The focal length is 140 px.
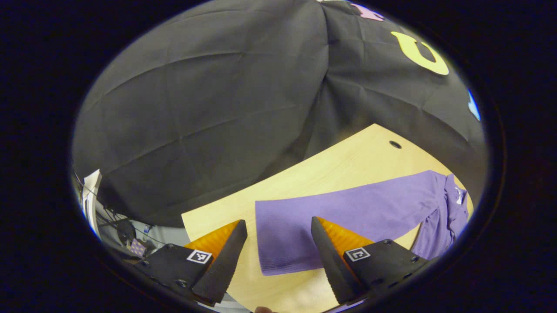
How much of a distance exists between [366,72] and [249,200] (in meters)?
0.93

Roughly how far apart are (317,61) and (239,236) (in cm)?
107.1

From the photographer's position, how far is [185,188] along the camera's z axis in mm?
709

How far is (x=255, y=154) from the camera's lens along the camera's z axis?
86.7cm

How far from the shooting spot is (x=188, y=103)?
0.51 metres

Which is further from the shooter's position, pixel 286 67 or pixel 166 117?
pixel 286 67

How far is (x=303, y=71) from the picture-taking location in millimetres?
716

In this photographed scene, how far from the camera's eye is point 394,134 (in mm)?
533

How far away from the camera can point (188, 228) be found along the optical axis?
0.578 ft

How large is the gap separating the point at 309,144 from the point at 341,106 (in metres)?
0.42

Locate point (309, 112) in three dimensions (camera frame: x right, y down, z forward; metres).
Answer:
(0.224, -0.383, 0.922)

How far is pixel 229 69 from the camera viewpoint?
1.698 feet

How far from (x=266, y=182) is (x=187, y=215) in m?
0.18

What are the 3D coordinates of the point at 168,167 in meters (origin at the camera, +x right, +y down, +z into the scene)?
(-0.606, 0.047, 0.591)

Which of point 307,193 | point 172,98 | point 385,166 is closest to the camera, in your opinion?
point 307,193

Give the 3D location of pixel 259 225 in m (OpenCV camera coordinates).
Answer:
(-0.030, 0.118, 0.198)

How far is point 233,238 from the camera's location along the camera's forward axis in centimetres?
10.2

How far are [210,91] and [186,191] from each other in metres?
0.68

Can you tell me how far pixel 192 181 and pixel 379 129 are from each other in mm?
1120

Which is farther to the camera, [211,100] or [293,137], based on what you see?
[293,137]

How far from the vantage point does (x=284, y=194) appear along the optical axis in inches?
10.29

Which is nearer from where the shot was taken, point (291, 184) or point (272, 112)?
point (291, 184)

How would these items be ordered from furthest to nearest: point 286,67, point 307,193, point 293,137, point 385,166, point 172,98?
1. point 293,137
2. point 286,67
3. point 172,98
4. point 385,166
5. point 307,193
